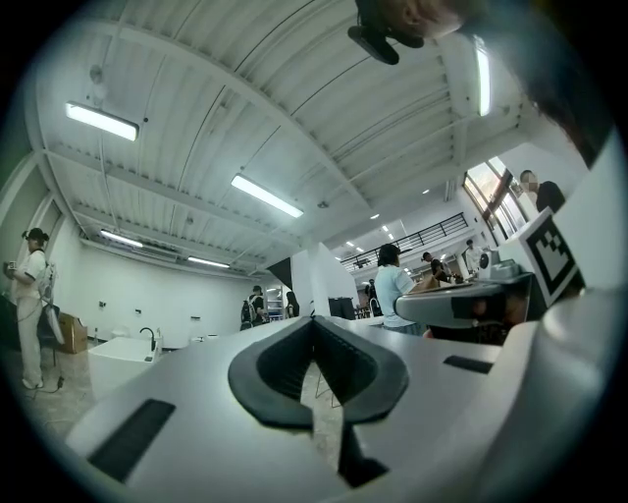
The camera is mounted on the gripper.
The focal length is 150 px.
Calculate the distance from pixel (373,116) to pixel (213,198). [metres] No need to be exact. Number only. -> 2.6
in the picture how much farther away pixel (291,257) is than pixel (240,182)
[metres] No need to be exact. Number only. -> 2.5
what is distance between pixel (291,257) and pixel (193,230)
[metres] No need to be exact. Number only. -> 2.6
distance camera pixel (349,135)
[metres] No need to be exact. Number only. -> 1.5
closest to cam between pixel (213,198) and pixel (193,230)? -> pixel (213,198)
